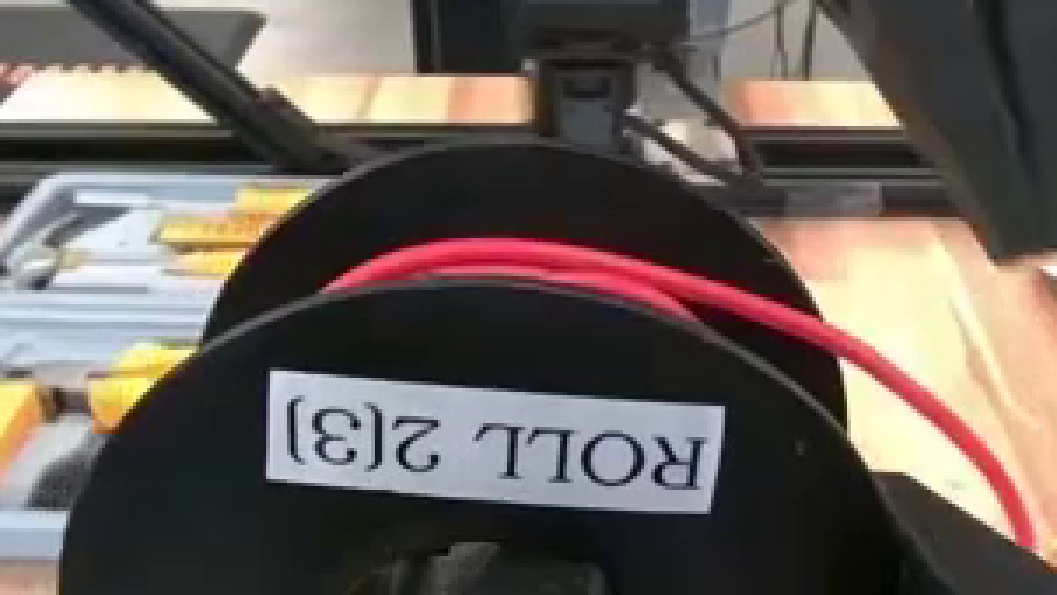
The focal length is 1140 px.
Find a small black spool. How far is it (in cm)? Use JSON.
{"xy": [218, 565], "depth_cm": 8.8}
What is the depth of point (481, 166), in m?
0.10
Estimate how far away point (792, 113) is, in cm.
71.0
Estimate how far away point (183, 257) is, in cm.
53.0
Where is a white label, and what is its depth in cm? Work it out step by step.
Position in the image: (365, 435)
Opposite edges: (270, 426), (720, 464)
Size in pixels = √((720 - 270)² + (464 - 426)²) = 452 px
Real size ≈ 3.3 cm
Depth = focal length · real size / size in pixels = 1140 · 3.3 / 452 = 8.3 cm
